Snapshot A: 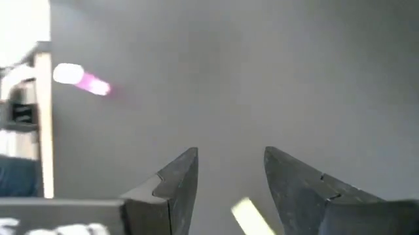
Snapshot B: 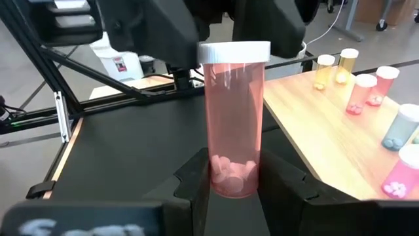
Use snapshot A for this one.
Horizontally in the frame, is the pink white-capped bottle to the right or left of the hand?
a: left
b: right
a
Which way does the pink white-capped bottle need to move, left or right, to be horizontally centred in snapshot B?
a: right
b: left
b
